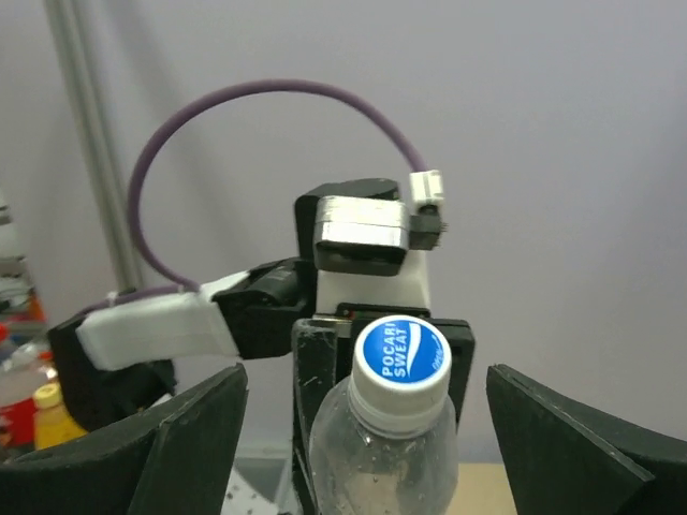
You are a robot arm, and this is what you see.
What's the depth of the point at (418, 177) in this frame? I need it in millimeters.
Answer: ~229 mm
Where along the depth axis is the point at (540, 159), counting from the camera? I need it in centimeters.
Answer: ~61.3 cm
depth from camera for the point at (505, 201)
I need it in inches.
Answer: ~25.1 in
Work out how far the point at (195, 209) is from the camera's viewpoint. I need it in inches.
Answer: ~28.2 in
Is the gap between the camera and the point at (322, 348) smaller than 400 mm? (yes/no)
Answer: Yes
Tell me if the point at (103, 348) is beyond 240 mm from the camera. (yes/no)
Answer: Yes
